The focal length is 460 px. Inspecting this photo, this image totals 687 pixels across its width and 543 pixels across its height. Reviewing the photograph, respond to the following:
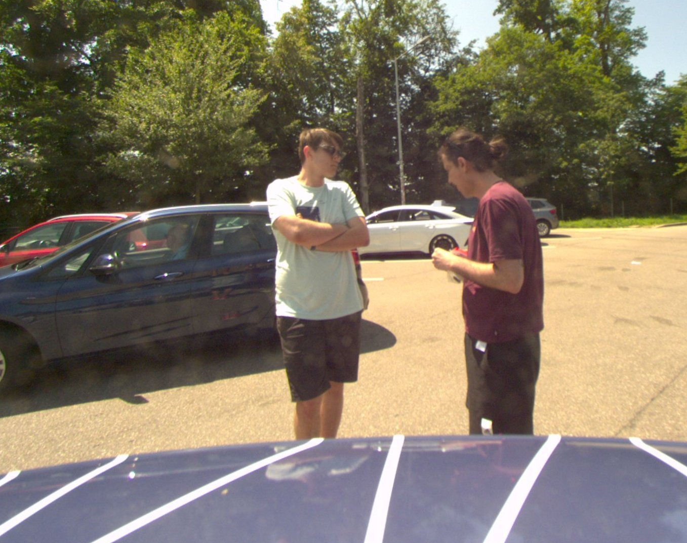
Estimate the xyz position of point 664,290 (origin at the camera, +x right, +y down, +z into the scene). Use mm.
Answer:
(5482, 343, 7311)

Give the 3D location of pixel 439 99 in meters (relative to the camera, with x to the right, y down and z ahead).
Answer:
(5.92, -10.38, 26.25)

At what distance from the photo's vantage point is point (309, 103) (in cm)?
2564

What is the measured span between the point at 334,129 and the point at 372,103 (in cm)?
545

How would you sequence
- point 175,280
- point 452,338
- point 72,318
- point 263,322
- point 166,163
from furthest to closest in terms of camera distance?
point 166,163 → point 175,280 → point 72,318 → point 263,322 → point 452,338

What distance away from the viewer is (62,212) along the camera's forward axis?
21274mm

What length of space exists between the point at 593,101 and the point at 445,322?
29658 millimetres

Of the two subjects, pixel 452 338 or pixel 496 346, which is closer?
pixel 496 346

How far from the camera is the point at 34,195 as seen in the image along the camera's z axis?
20522 mm

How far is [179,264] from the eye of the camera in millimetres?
4876

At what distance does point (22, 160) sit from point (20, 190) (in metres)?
2.99

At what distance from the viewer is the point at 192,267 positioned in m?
4.60

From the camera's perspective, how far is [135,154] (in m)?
19.0

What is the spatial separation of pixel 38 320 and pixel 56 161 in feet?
65.7

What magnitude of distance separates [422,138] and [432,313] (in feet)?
87.6

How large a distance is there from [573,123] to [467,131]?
674cm

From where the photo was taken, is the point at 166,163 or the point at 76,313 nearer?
the point at 76,313

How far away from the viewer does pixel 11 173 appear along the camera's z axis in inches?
849

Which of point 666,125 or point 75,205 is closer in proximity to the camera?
point 75,205

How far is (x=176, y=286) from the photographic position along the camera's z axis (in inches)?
178

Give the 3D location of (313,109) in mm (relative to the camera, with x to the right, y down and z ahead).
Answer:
(-1622, -9408, 26087)

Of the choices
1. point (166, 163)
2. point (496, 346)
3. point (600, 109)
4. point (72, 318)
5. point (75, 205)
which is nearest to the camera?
point (496, 346)

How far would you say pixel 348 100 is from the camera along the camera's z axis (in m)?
28.4
